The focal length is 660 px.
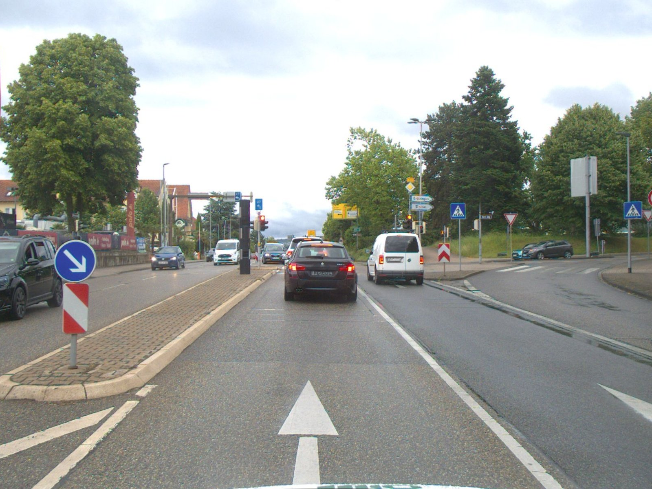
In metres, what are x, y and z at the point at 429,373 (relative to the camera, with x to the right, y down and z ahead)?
(1.19, 1.42, 7.58)

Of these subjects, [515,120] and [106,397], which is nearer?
[106,397]

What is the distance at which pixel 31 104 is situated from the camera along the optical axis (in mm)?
50903

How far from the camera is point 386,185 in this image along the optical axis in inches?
2690

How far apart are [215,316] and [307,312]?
2.44 metres

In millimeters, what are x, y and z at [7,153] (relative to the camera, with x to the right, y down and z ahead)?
(-25895, -7066, 53916)

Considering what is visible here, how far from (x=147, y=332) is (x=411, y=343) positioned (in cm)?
391

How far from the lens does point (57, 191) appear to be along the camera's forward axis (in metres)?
49.6

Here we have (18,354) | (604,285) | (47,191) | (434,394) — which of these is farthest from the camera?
(47,191)

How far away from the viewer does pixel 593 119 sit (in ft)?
229

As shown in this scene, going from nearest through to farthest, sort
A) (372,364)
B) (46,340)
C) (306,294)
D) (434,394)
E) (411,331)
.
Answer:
(434,394), (372,364), (46,340), (411,331), (306,294)

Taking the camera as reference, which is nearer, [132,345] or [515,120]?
[132,345]

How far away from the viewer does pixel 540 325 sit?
40.5 feet

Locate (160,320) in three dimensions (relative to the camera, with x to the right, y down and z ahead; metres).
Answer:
(-2.79, 1.23, 11.16)

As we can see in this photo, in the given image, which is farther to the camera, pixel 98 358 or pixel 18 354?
pixel 18 354

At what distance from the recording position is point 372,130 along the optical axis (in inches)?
2792

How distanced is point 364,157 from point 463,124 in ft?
47.8

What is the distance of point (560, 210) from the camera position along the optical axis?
6849cm

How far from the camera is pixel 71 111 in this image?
49412mm

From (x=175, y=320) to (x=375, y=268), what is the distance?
1394cm

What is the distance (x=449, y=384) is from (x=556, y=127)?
69.2 metres

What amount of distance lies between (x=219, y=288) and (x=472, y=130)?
6090 centimetres

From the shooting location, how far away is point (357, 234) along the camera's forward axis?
251 ft
